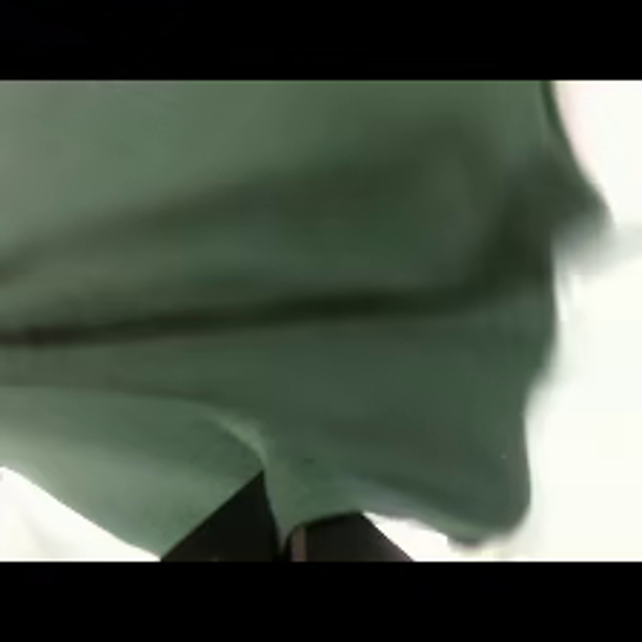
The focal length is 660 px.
Estimate the real-world distance between pixel (609, 296) and pixel (637, 319). Round it. Roughly 1 centimetre.
Estimate the real-world distance between pixel (586, 457) and pixel (603, 374). Round it. Roughly 3 centimetres.
Estimate the real-world distance between pixel (603, 485) and pixel (597, 328). Round it. Roughly 5 centimetres.
